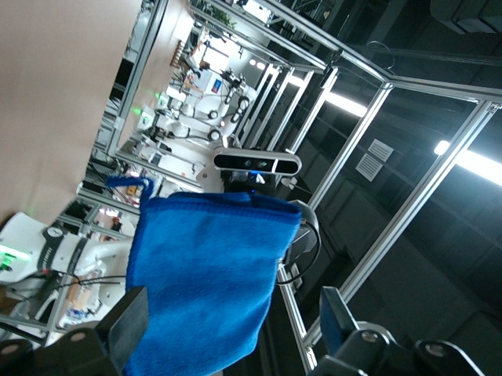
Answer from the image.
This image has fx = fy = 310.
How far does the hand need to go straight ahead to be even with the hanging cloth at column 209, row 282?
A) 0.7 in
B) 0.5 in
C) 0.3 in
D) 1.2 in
D) 1.2 in

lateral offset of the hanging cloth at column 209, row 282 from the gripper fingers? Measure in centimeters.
left: 1.8 cm

